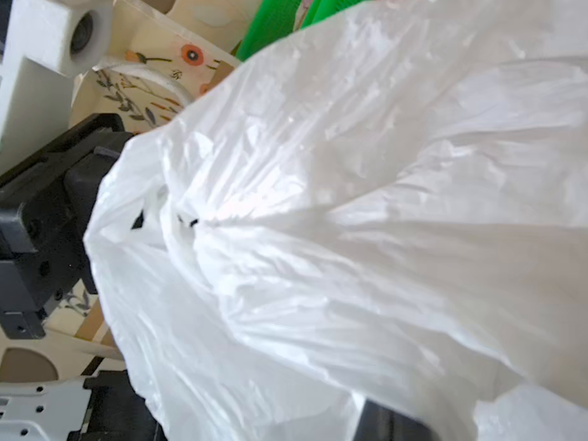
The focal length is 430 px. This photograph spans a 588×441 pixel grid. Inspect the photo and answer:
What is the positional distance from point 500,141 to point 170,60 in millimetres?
516

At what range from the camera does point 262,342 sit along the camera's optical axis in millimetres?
96

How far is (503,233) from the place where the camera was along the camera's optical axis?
8.2cm

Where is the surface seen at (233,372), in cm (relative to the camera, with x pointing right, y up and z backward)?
(-1.3, -3.3, -11.3)

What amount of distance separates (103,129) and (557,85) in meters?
0.239

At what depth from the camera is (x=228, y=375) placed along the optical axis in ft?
0.376

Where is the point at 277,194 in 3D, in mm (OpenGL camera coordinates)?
(-3, 6, -110)

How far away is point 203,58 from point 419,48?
483 millimetres

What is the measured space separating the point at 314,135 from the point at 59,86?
15.8 cm

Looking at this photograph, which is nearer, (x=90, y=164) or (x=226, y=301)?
(x=226, y=301)

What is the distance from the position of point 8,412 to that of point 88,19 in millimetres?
393

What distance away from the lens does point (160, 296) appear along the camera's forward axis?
0.131 metres

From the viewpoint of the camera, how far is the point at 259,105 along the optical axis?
0.129 metres

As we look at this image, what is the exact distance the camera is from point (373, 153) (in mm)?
102

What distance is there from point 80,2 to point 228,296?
14.1cm

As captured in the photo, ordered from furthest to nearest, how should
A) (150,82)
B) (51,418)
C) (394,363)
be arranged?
1. (150,82)
2. (51,418)
3. (394,363)

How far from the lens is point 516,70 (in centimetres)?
9.9

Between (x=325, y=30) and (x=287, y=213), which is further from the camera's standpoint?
(x=325, y=30)

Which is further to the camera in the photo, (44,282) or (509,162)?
(44,282)

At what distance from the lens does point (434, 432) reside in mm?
74

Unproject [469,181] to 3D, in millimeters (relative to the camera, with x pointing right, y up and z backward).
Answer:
(39, 8, -88)

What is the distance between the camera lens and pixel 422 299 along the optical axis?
3.14 inches

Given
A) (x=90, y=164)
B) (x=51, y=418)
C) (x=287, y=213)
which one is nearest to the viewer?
(x=287, y=213)
